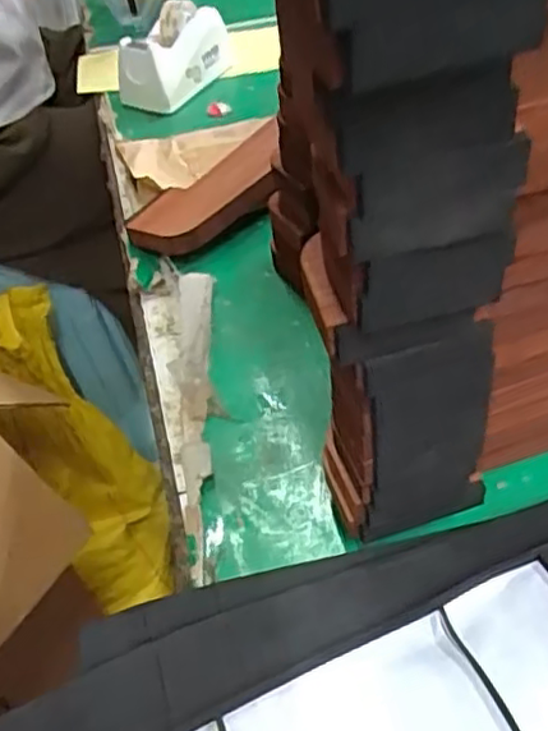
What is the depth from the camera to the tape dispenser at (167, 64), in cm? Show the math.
Edge pixels: (171, 0), (170, 114)
Physical size parallel to the image plane ≈ 10.8 cm
Size in the image = sqrt((171 - 170)^2 + (114 - 0)^2) = 114 px
Focal length ≈ 750 px
Depth = focal length * physical size / size in the image = 750 * 10.8 / 114 = 71.1 cm
